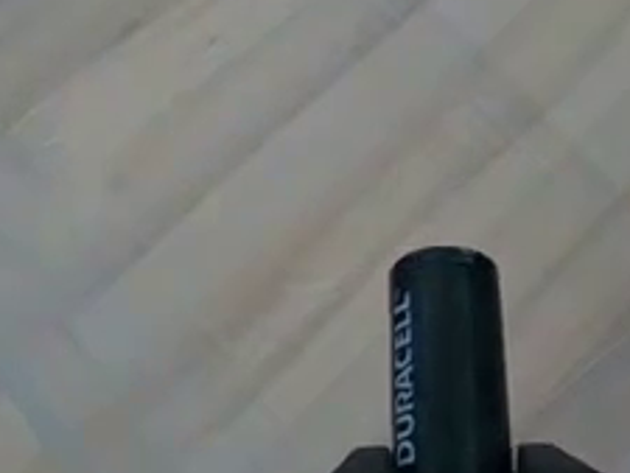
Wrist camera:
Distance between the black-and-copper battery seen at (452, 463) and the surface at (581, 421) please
I get 6.5in.
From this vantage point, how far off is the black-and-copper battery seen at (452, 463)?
Maybe 3.8in.
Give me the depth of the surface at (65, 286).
11.0in, roughly.
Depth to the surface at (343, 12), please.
Around 12.2in.
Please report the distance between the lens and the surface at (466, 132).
11.3in, roughly.
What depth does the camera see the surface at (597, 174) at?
10.9in.
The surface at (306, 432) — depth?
Depth: 10.0in.
